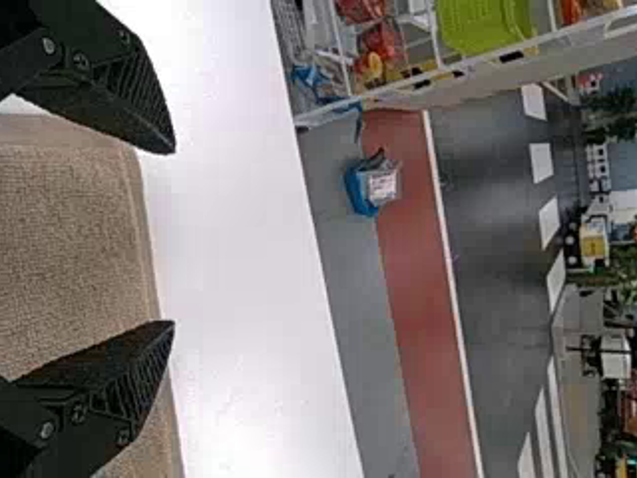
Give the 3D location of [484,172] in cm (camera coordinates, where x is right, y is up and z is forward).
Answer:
(149.2, 59.9, 380.3)

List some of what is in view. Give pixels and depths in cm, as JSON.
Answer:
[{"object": "towel", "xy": [62, 249], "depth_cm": 20.2}]

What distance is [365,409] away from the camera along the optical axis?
1895 mm

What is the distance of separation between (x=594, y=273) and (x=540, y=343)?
11.132 ft

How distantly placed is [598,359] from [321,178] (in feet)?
24.131

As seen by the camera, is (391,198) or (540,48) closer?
(540,48)

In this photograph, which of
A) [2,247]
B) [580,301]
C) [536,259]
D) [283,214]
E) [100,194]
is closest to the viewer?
[2,247]

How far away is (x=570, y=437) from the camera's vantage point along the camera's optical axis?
19.238 feet

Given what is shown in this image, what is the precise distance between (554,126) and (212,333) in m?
8.951

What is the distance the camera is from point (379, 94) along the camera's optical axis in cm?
122.0

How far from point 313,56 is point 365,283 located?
3.390 feet

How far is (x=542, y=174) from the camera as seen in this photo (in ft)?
20.675

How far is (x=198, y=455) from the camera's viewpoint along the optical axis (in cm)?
25.1

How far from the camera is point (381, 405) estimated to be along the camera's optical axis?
6.570 feet

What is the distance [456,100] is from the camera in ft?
7.991

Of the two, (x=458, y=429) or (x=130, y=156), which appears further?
(x=458, y=429)

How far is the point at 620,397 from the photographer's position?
30.374 feet

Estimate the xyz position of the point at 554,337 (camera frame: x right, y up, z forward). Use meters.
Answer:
(3.234, -1.351, 5.762)
